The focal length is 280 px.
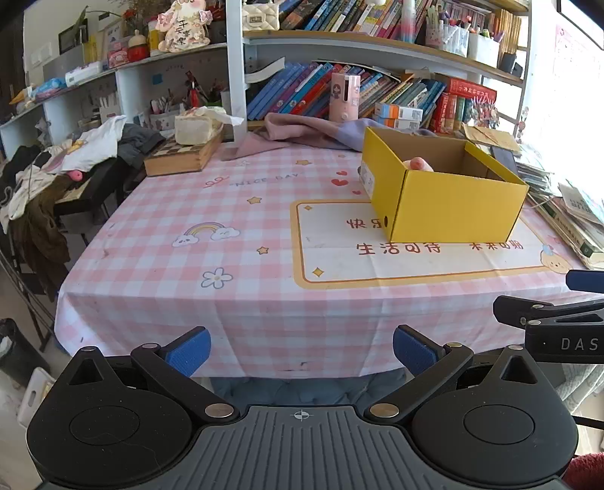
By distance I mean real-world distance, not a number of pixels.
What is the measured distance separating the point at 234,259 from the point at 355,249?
167 millimetres

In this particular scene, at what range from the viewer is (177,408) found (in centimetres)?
5.7

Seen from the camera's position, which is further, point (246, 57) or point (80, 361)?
point (246, 57)

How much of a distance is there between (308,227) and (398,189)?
14.7cm

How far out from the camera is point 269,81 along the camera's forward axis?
72.4 centimetres

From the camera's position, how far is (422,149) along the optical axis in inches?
20.15

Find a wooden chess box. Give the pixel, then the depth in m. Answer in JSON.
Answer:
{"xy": [181, 155], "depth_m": 0.569}

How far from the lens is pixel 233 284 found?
339mm

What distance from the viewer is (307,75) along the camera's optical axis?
71.5 centimetres

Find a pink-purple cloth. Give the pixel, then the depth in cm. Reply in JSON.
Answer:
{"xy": [302, 132], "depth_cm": 68.5}

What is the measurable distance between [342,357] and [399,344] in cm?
30.0

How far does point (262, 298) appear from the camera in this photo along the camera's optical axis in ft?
1.06

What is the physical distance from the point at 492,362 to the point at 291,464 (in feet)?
0.25

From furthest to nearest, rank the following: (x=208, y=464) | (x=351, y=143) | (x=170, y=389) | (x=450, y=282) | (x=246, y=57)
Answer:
(x=246, y=57)
(x=351, y=143)
(x=450, y=282)
(x=170, y=389)
(x=208, y=464)

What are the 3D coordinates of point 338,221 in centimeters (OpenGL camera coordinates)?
(5.5, 6.4, -44.5)

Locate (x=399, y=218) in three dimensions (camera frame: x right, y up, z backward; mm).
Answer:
(134, 61, -377)

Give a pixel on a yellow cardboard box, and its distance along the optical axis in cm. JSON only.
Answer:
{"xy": [457, 205], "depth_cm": 36.3}

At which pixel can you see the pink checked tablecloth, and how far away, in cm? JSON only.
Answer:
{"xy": [227, 234], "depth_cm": 41.6}

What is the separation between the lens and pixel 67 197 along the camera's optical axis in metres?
0.52

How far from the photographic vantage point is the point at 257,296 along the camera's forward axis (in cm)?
32.6

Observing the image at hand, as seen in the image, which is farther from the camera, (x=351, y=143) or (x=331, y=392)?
(x=331, y=392)
